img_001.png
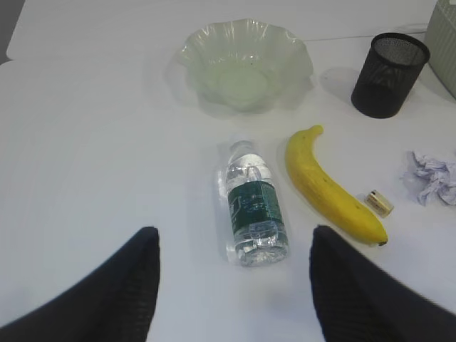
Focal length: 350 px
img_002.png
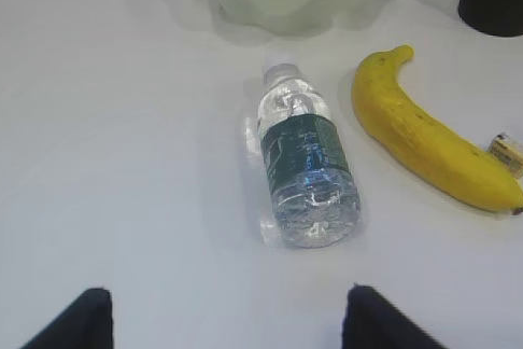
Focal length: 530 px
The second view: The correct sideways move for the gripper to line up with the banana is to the right.
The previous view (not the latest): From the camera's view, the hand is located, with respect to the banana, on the left.
